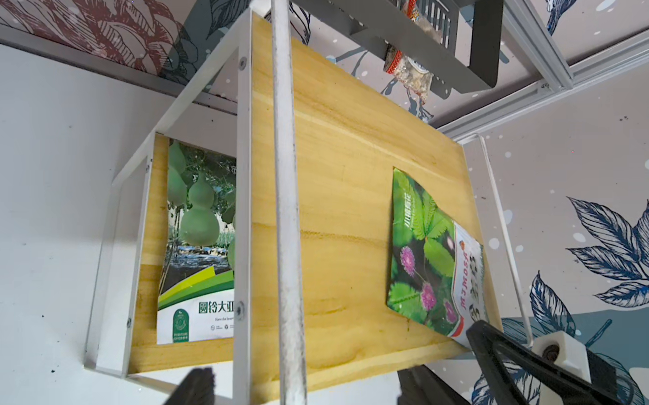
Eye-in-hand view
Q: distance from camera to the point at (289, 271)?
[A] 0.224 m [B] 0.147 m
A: [B] 0.147 m
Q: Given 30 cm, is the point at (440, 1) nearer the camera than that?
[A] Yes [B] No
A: [B] No
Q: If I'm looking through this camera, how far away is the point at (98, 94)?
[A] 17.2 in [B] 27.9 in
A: [A] 17.2 in
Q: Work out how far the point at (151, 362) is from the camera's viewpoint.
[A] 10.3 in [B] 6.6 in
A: [A] 10.3 in
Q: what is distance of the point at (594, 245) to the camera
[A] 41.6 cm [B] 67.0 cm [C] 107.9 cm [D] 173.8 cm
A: [B] 67.0 cm
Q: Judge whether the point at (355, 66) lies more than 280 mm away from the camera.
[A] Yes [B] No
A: [A] Yes
